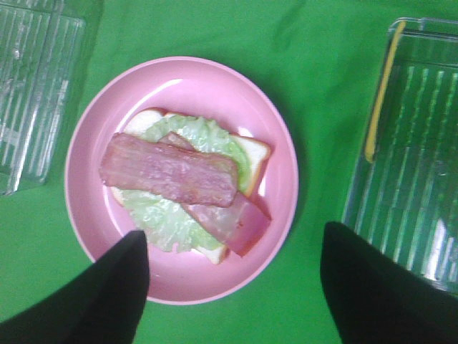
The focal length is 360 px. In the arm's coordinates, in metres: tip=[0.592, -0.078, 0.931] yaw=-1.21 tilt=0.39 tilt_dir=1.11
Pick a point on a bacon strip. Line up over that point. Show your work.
Bacon strip: pixel (189, 177)
Going straight down, the gripper lands at: (283, 179)
Gap right in the image ≈ -0.077 m
Gap up in the image ≈ 0.001 m
Image right, in the arm's axes = (cos(yaw), sin(yaw)) = (cos(-1.21), sin(-1.21)) = (0.353, -0.936)
Image up, in the arm's axes = (-sin(yaw), cos(yaw)) = (0.936, 0.353)
Move = gap right * image right + gap up * image up = -0.077 * (0.353, -0.936) + 0.001 * (0.936, 0.353) = (-0.026, 0.072) m
New position = tip + move = (0.592, -0.078) + (-0.026, 0.072) = (0.566, -0.006) m
Length of the move = sqrt((-0.026)^2 + 0.072^2) = 0.077 m
Lined up before moving (within 0.02 m)? 0.077 >= 0.02, so no
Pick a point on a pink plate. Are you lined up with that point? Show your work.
Pink plate: pixel (195, 86)
Going straight down, the gripper lands at: (283, 179)
Gap right in the image ≈ -0.085 m
Gap up in the image ≈ 0.081 m
Image right, in the arm's axes = (cos(yaw), sin(yaw)) = (cos(-1.21), sin(-1.21)) = (0.353, -0.936)
Image up, in the arm's axes = (-sin(yaw), cos(yaw)) = (0.936, 0.353)
Move = gap right * image right + gap up * image up = -0.085 * (0.353, -0.936) + 0.081 * (0.936, 0.353) = (0.046, 0.108) m
New position = tip + move = (0.592, -0.078) + (0.046, 0.108) = (0.638, 0.030) m
Length of the move = sqrt(0.046^2 + 0.108^2) = 0.117 m
Lined up (within 0.02 m)? 0.117 >= 0.02, so no
